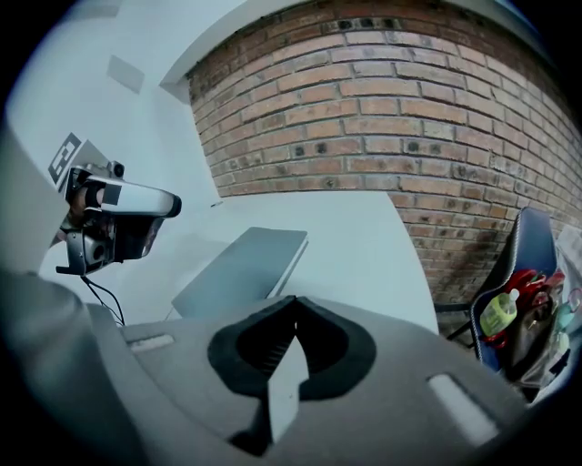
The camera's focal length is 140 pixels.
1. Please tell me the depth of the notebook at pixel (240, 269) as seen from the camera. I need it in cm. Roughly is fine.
22 cm.
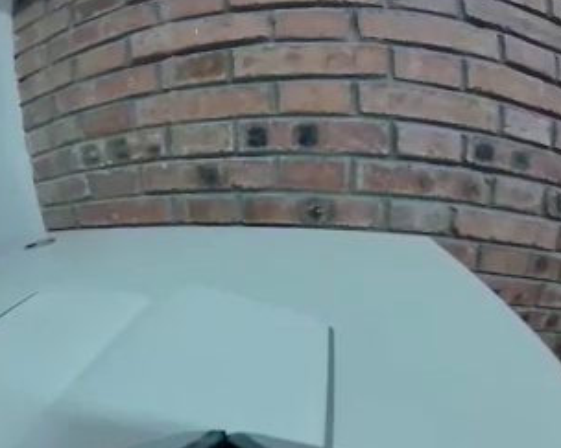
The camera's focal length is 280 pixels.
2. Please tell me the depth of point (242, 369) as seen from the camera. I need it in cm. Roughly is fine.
15 cm.
